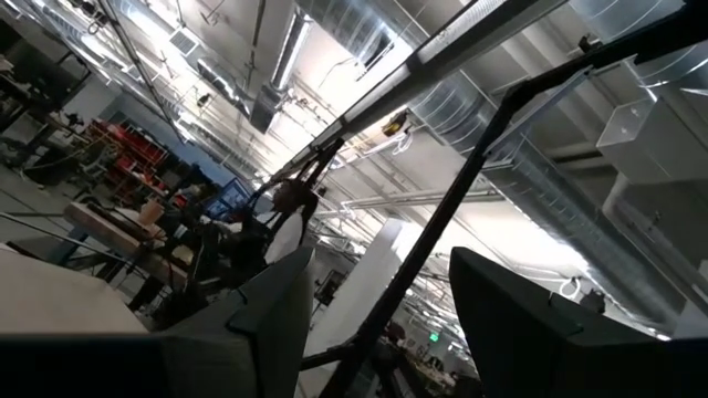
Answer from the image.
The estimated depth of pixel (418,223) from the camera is 495.4 centimetres.
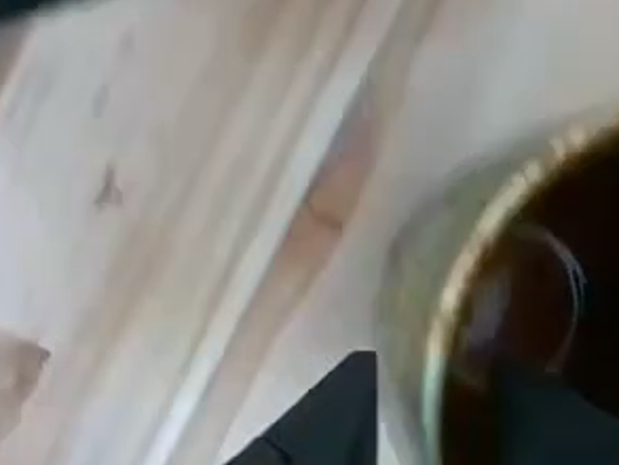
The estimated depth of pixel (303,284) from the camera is 21.1 centimetres.
